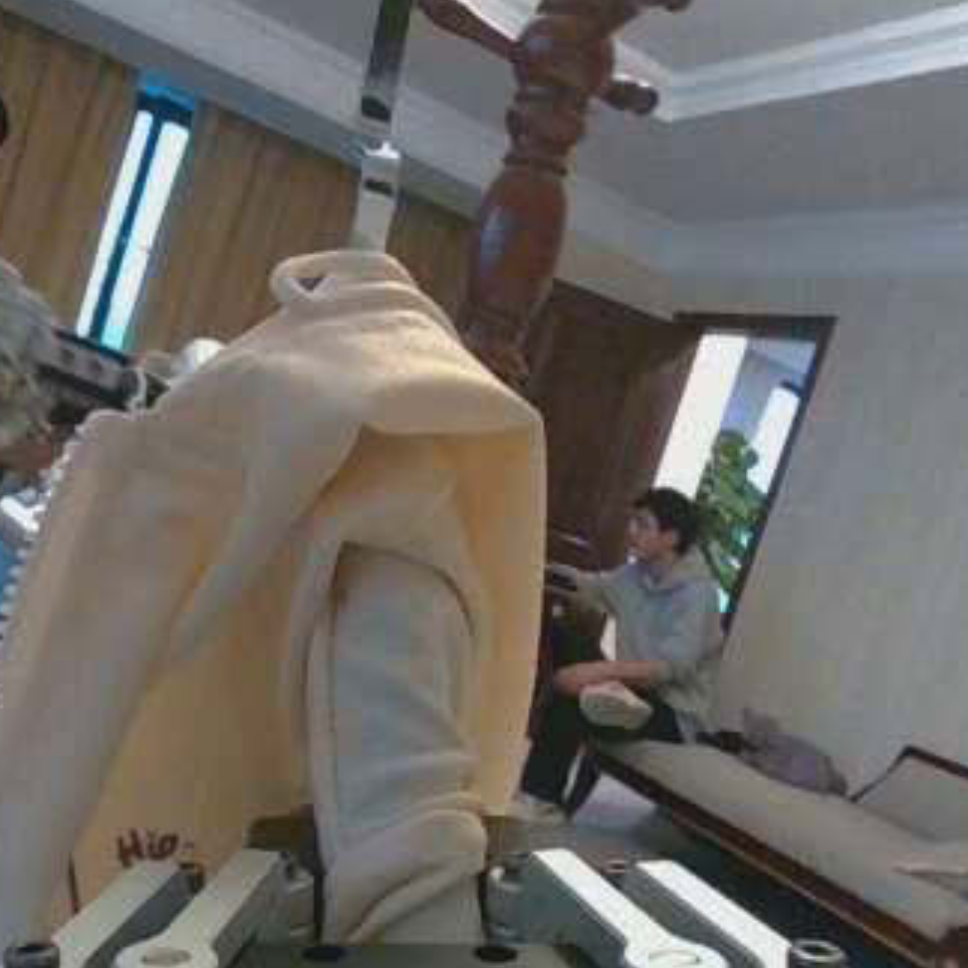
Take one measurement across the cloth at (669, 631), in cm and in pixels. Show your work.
True size ~ 38.5 cm
Endpoints: (626, 660), (719, 599)
Size in pixels = sqrt((719 - 626)**2 + (660 - 599)**2) = 111 px
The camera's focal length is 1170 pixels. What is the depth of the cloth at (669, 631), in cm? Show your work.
Distance from the camera = focal length * true size / size in pixels = 1170 * 38.5 / 111 = 405.8 cm
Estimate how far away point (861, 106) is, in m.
3.536
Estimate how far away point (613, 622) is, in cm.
415.7
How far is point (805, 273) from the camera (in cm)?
479.5
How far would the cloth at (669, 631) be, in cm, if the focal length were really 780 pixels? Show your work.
Distance from the camera = focal length * true size / size in pixels = 780 * 38.5 / 111 = 270.5 cm
